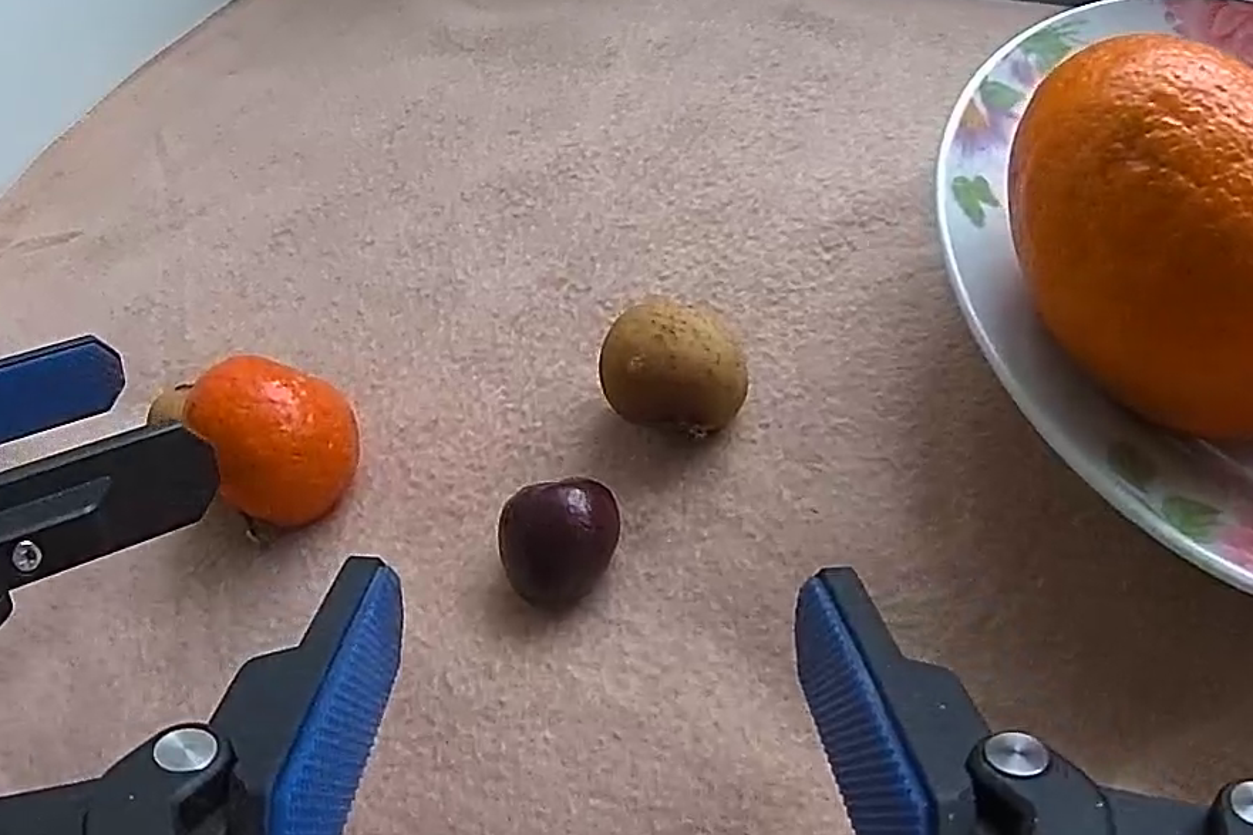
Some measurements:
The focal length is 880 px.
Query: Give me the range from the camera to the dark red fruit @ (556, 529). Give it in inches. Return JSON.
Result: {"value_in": 6.1}
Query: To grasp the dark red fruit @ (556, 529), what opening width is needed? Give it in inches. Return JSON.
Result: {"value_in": 0.9}
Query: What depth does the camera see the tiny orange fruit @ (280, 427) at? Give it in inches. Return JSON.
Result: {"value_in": 6.8}
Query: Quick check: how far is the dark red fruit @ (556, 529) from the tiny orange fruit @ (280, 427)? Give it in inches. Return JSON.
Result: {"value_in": 2.5}
